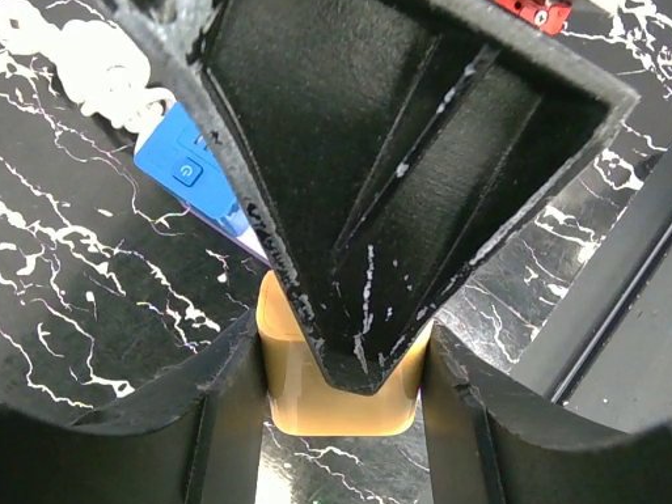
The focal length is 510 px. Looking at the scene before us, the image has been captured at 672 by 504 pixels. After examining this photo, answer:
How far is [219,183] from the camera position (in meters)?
0.28

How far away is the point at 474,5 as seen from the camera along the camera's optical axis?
0.06 m

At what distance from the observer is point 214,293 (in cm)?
35.4

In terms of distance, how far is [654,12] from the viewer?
16.04 inches

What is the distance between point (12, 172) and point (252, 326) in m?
0.33

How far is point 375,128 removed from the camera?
0.08 m

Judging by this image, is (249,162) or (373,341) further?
(373,341)

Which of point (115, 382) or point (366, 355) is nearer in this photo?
point (366, 355)

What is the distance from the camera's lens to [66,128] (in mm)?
376

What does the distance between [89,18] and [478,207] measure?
408mm

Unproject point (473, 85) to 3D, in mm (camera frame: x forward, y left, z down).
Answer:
(74, -20, -24)

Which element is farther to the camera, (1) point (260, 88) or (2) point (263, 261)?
(2) point (263, 261)

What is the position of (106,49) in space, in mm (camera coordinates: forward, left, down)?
(338, 149, -132)

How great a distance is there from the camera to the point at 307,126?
0.260 feet

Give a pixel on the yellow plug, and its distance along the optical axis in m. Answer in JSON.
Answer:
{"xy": [334, 411], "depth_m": 0.129}

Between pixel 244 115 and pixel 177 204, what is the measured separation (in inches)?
12.02

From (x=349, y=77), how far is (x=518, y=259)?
1.044 ft

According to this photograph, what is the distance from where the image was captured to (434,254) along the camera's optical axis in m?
0.09
